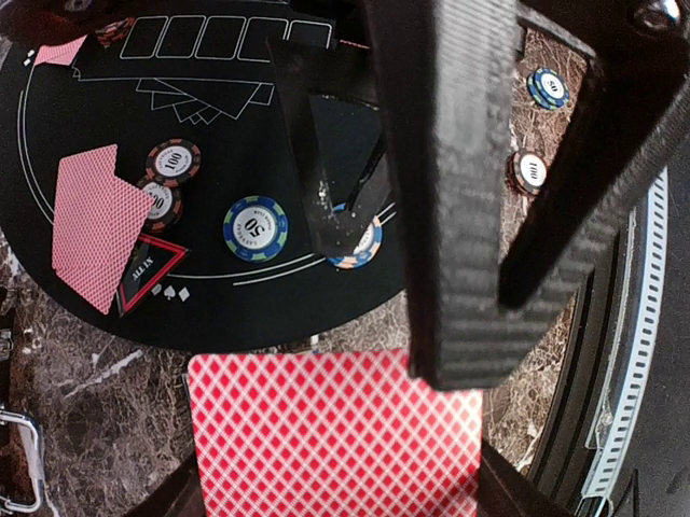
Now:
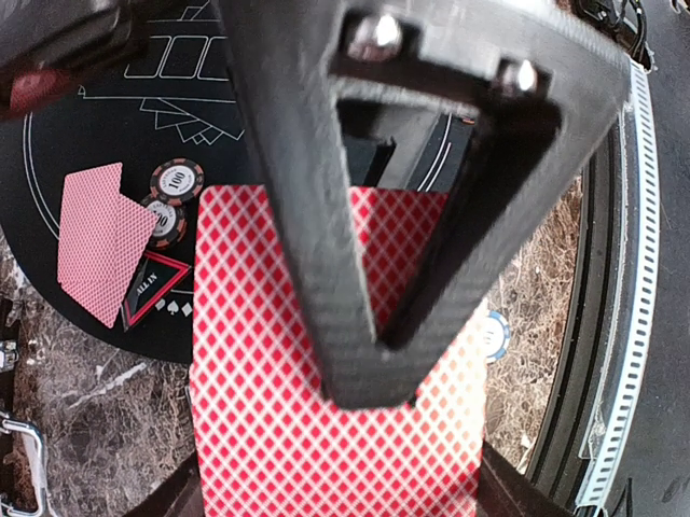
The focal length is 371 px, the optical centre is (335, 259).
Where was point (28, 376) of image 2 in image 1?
[24, 366]
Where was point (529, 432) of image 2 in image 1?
[536, 421]
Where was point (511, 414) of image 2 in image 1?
[518, 402]
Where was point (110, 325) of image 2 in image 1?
[105, 312]
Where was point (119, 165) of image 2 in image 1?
[114, 147]
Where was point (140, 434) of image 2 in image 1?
[137, 424]
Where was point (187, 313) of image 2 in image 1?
[184, 298]
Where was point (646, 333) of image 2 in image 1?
[654, 321]
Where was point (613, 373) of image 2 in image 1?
[621, 361]
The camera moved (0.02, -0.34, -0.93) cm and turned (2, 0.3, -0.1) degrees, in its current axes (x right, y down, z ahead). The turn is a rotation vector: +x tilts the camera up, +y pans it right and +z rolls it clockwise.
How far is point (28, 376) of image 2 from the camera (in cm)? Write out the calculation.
In image 1: (24, 366)
Lens distortion: too large to triangulate
Depth by eye ≈ 22.3 cm
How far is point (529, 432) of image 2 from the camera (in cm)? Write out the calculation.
In image 1: (536, 421)
Lens distortion: too large to triangulate
Depth by eye ≈ 25.8 cm
